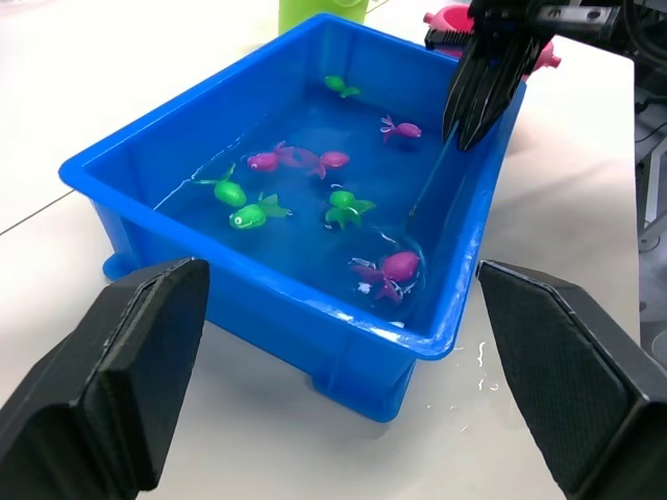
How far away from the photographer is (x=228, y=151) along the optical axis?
0.296 meters

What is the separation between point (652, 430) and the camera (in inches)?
2.16

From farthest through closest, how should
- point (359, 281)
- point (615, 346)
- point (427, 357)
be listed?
point (359, 281) > point (427, 357) > point (615, 346)

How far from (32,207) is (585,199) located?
457 millimetres

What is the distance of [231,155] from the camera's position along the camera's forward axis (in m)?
0.297

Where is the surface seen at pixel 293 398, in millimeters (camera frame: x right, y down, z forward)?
(-19, 79, 217)

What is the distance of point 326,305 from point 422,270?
11.0 centimetres

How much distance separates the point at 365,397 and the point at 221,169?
7.06 inches

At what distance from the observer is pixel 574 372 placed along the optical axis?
0.066 metres

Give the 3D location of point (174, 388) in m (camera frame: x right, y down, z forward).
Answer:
(-0.029, 0.025, 0.075)

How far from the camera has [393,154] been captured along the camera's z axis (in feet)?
1.113

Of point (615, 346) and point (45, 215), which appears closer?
point (615, 346)

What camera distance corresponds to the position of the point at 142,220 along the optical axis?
176mm

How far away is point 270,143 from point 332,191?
70 millimetres

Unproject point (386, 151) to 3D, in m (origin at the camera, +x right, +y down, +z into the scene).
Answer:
(0.047, -0.082, 0.340)

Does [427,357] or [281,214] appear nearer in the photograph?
[427,357]

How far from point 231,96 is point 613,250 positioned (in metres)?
0.332

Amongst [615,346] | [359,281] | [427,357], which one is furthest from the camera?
[359,281]

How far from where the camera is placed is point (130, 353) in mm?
61

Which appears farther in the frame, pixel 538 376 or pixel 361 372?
pixel 361 372

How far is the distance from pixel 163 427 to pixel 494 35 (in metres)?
0.278

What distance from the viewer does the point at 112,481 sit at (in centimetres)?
6.1

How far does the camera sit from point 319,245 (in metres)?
0.262
